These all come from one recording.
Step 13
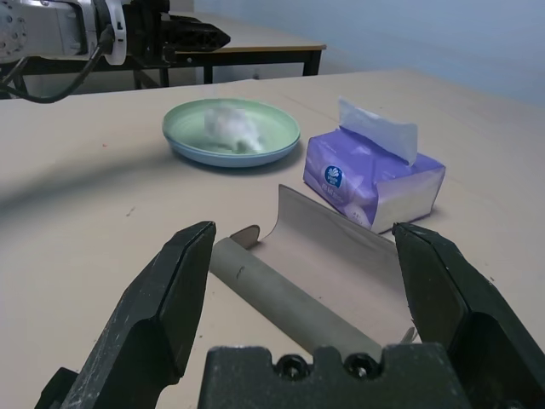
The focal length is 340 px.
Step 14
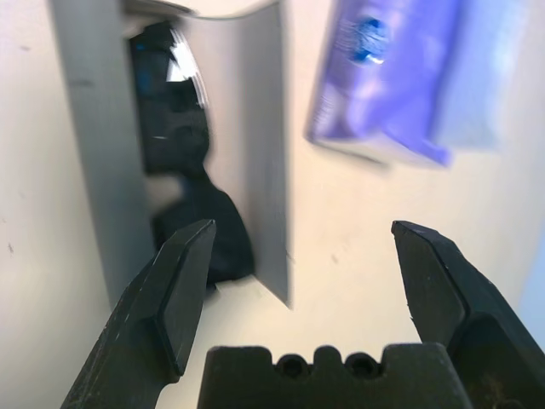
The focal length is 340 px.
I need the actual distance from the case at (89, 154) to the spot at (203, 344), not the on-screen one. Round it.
The 3D distance between the case at (89, 154) and the spot at (203, 344) comes to 0.15 metres.
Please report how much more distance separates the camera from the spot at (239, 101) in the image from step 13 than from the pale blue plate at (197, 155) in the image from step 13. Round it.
The extra depth of the spot at (239, 101) in the image from step 13 over the pale blue plate at (197, 155) in the image from step 13 is 0.14 metres.
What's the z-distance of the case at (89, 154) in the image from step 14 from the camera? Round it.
Seen from the camera, the case at (89, 154) in the image from step 14 lies at a depth of 0.14 metres.
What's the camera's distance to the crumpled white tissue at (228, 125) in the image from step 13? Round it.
From the lens, the crumpled white tissue at (228, 125) in the image from step 13 is about 0.46 metres away.
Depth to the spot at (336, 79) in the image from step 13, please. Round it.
The camera sees the spot at (336, 79) in the image from step 13 at a depth of 0.90 metres.
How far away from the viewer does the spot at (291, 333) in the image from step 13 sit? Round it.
The spot at (291, 333) in the image from step 13 has a depth from the camera of 0.23 metres.
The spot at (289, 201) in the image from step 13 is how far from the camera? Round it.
The depth of the spot at (289, 201) in the image from step 13 is 0.30 metres.
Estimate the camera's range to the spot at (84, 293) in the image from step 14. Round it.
The distance from the camera to the spot at (84, 293) in the image from step 14 is 0.17 metres.
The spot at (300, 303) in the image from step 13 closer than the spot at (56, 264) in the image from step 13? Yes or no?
yes
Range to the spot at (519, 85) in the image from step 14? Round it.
The camera sees the spot at (519, 85) in the image from step 14 at a depth of 0.48 metres.
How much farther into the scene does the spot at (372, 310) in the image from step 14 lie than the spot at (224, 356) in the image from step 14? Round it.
Relative to the spot at (224, 356) in the image from step 14, the spot at (372, 310) in the image from step 14 is further back by 0.30 metres.
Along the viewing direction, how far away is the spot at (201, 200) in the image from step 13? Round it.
Along the camera's viewing axis, the spot at (201, 200) in the image from step 13 is 0.36 metres out.
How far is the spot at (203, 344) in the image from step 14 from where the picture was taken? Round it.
The camera depth at the spot at (203, 344) in the image from step 14 is 0.22 metres.
